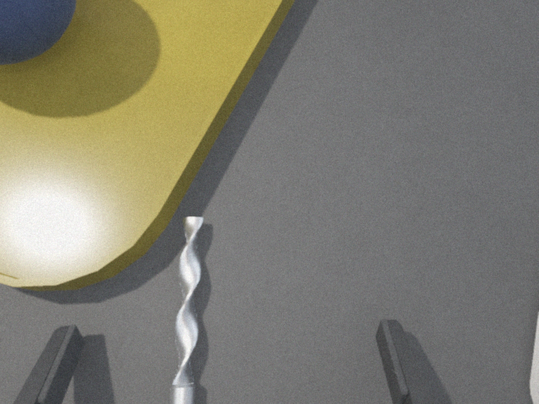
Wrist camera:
how far from pixel 466,62 are the gripper tips right now
Answer in centimeters. Round it. Tell me briefly.
=> Close to 13 centimetres.
Closer to the TCP: the drill bit seen at 187,315 or pixel 124,29? Answer in a sentence.
=> My pick is the drill bit seen at 187,315.
Sighting down the gripper, is pixel 255,162 within 4 centimetres of that line?
=> yes
